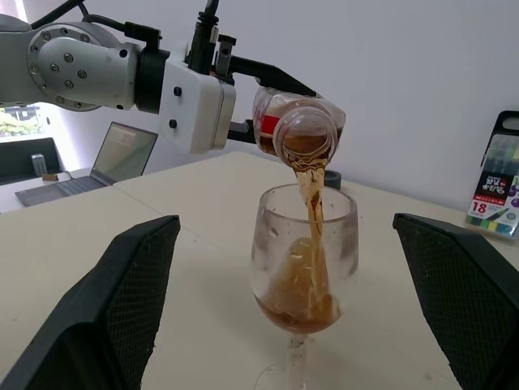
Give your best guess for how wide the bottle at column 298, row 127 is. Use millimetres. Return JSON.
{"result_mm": 57}

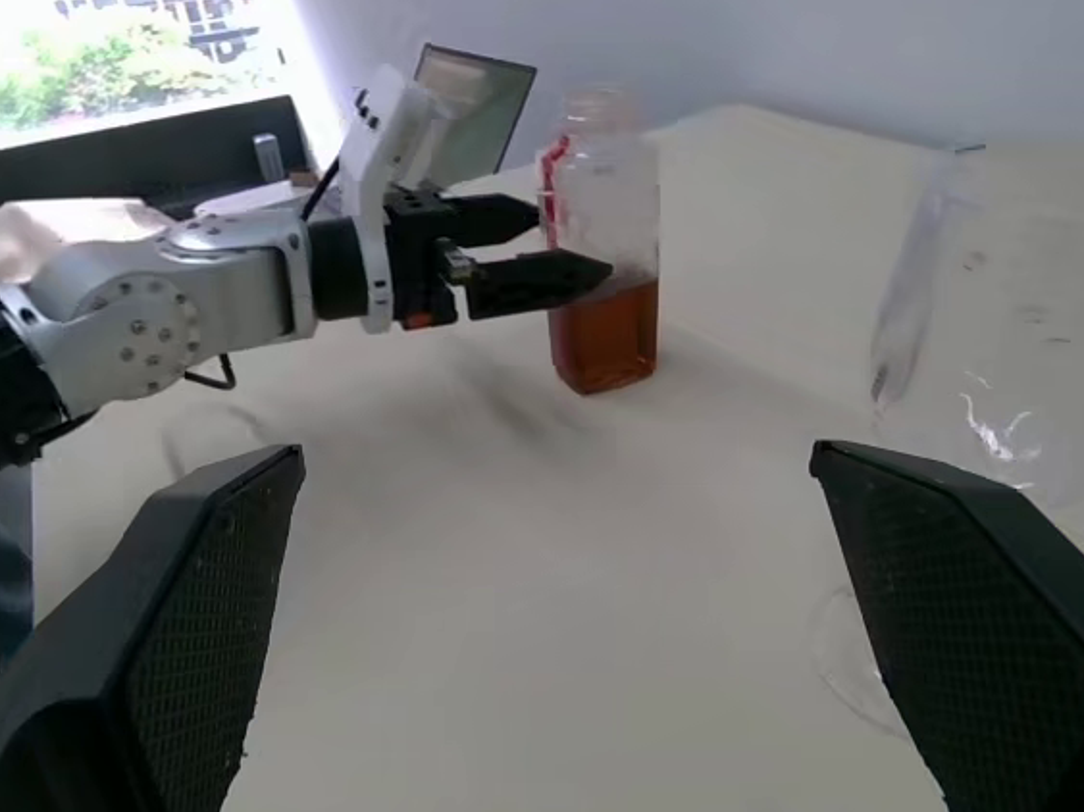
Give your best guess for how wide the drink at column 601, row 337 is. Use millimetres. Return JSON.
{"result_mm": 57}

